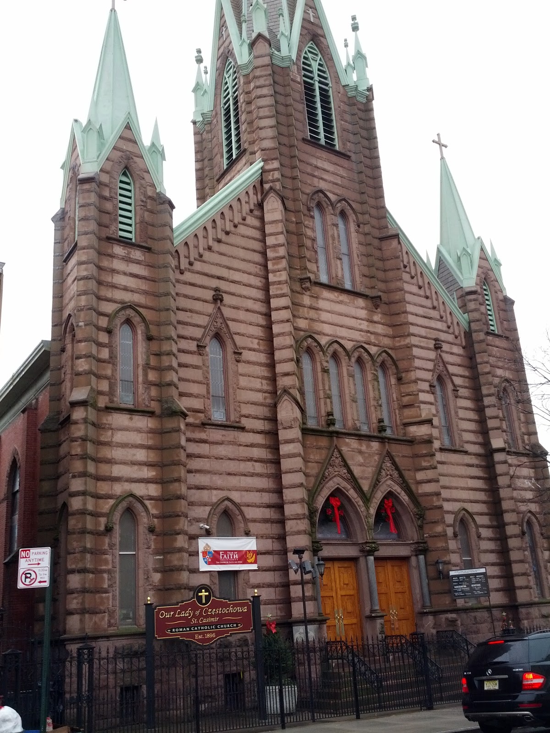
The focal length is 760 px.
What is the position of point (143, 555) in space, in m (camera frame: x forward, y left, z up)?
(19.58, 3.41, -4.88)

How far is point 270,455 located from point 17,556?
8.58 m

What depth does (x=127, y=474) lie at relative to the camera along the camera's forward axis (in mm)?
19891

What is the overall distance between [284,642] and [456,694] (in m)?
4.72

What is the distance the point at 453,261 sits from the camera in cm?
3297

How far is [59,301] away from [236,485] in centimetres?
772

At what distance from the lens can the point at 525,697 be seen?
41.0ft

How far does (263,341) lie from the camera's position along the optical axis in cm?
2489

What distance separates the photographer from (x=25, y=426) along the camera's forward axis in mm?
25812

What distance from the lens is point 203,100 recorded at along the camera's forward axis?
112ft

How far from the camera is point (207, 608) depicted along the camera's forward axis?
680 inches

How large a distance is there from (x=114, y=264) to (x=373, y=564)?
486 inches

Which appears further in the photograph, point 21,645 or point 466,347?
point 466,347

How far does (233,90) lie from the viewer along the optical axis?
31.7 meters

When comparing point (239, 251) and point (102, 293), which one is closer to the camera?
point (102, 293)

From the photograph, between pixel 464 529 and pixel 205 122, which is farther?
pixel 205 122

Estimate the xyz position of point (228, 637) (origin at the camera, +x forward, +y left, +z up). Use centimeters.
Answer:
(2084, 127, -748)

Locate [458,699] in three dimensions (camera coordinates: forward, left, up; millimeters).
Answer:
(19812, -4809, -8723)

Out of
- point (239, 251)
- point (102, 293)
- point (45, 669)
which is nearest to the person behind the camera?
point (45, 669)

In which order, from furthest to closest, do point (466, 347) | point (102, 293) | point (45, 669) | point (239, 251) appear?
point (466, 347) > point (239, 251) > point (102, 293) > point (45, 669)

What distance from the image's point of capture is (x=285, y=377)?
2400 centimetres

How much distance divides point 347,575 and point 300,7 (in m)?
23.4

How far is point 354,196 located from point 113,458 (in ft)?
50.8
